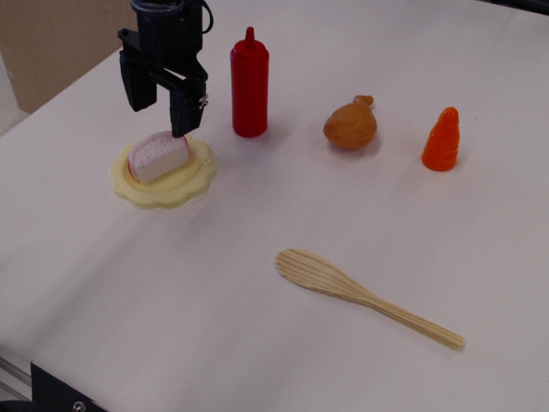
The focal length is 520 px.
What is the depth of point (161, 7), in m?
0.390
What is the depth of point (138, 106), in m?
0.481
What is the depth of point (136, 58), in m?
0.455
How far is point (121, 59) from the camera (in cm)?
44.8
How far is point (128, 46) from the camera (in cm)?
45.6
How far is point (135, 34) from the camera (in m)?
0.448
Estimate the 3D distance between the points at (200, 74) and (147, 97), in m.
0.092
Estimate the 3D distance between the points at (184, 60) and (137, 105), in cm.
7.9
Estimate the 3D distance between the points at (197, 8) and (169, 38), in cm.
3.4
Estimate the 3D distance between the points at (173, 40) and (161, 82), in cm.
4.1
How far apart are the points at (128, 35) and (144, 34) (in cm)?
4.1
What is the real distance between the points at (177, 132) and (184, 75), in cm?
5.6
